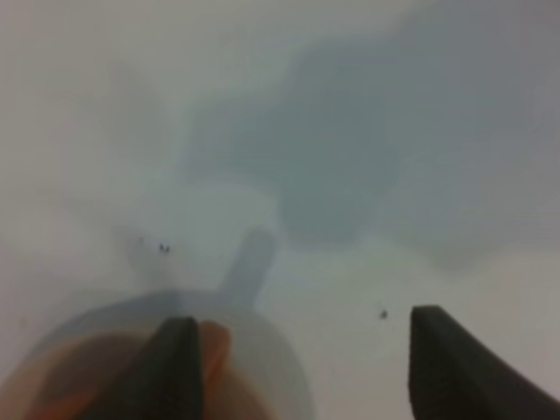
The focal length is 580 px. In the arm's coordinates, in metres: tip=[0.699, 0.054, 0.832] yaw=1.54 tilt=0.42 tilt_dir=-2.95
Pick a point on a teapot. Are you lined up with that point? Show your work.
Teapot: pixel (68, 382)
Going straight down, the gripper lands at: (300, 284)
Offset right in the picture ≈ -0.078 m
Offset up in the picture ≈ -0.032 m
Picture right, in the arm's axes = (cos(yaw), sin(yaw)) = (cos(1.54), sin(1.54)) = (0.031, 1.000)
Picture up, in the arm's axes = (-sin(yaw), cos(yaw)) = (-1.000, 0.031)
Move = offset right × picture right + offset up × picture up = -0.078 × (0.031, 1.000) + (-0.032) × (-1.000, 0.031) = (0.030, -0.079) m
Target = tip + move = (0.699, 0.054) + (0.030, -0.079) = (0.729, -0.025) m
Length of the move = √(0.030² + (-0.079)²) = 0.085 m
Lined up (within 0.02 m)? 0.085 ≥ 0.02, so no
